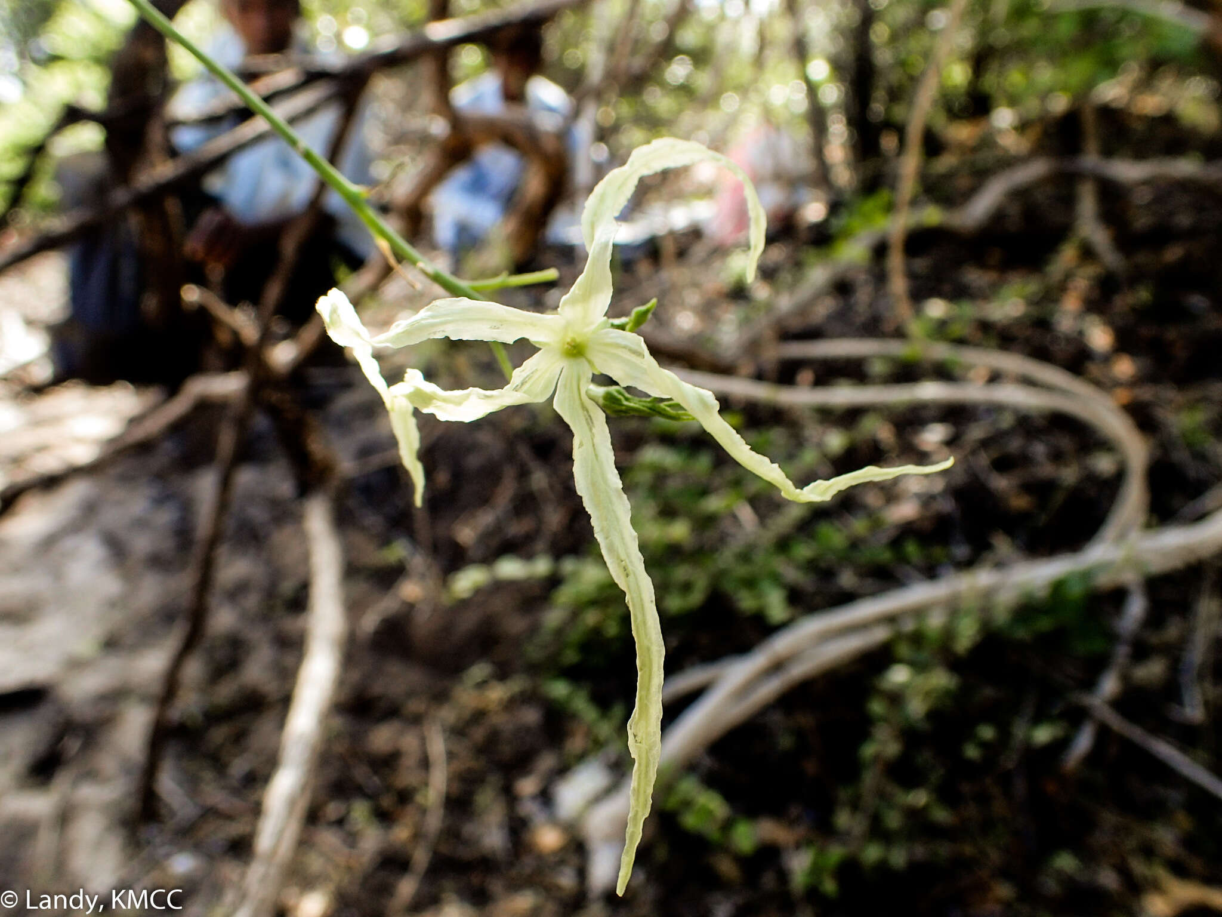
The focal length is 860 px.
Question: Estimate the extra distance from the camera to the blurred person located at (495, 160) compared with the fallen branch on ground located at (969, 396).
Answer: About 125 cm further away.

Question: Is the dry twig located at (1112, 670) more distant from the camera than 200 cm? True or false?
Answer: false

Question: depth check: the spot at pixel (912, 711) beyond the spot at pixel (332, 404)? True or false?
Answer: false

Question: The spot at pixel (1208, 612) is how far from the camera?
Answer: The depth is 108 cm.

